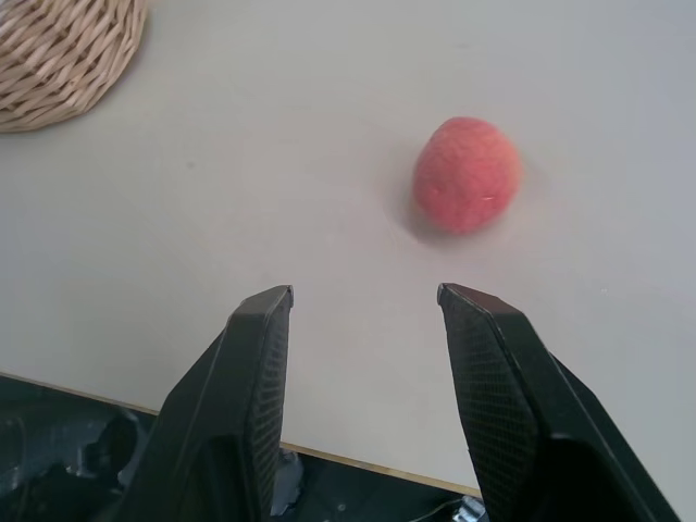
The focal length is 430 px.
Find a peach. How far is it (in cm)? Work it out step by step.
Location: (468, 175)
Edge pixels: (427, 220), (502, 134)
Size in the image = √((502 − 427)² + (220 − 134)²) = 114 px
True size ≈ 6.0 cm
Depth = focal length × true size ÷ size in the image = 430 × 6.0 ÷ 114 = 22.6 cm
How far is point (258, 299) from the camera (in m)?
0.089
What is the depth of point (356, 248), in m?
0.273
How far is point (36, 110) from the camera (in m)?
0.315
